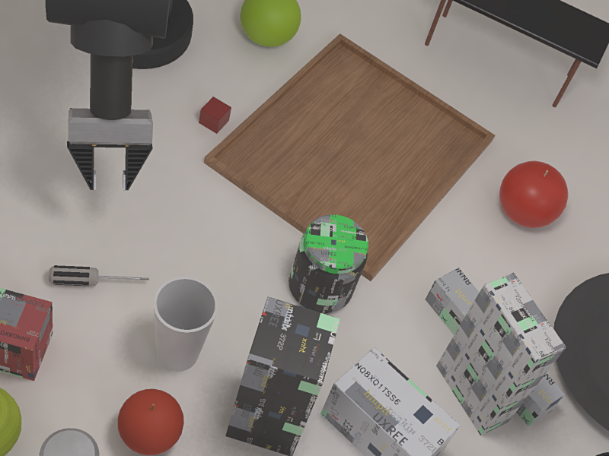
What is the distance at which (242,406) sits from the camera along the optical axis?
1.11 meters

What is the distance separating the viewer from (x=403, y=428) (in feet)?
3.73

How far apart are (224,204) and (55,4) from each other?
0.36 meters

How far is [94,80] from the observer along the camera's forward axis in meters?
1.15

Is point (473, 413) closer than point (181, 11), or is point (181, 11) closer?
point (473, 413)

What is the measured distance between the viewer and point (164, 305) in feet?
3.84

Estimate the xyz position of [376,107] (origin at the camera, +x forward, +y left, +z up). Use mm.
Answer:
(1474, -95, 160)

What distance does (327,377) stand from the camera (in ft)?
4.07

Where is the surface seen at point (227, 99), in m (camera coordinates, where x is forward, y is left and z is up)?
(1.441, 0.099, 0.167)

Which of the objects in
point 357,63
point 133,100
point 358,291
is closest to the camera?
point 358,291

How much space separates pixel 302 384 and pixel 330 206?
0.37 meters

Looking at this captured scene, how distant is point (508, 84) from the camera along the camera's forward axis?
5.067ft

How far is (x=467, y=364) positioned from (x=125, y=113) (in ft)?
1.49

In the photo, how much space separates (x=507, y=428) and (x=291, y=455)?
24.9cm

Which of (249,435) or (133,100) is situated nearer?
(249,435)

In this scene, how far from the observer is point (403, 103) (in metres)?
1.49

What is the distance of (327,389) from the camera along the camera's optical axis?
1.23 metres
